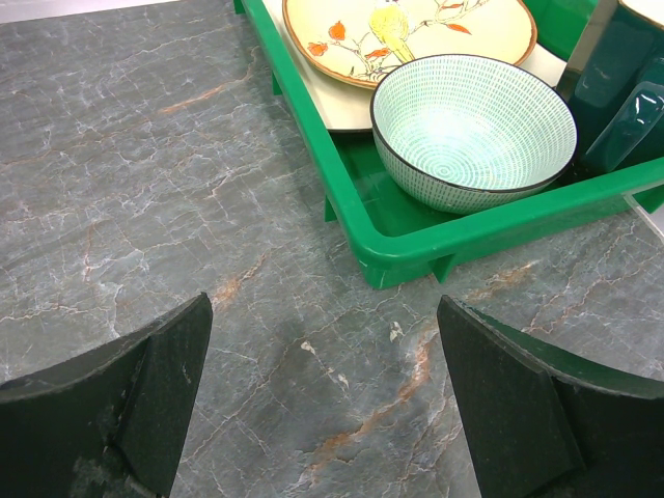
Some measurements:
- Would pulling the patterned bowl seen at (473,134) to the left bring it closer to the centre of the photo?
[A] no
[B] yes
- B
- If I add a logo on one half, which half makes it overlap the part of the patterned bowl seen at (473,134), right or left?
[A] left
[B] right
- B
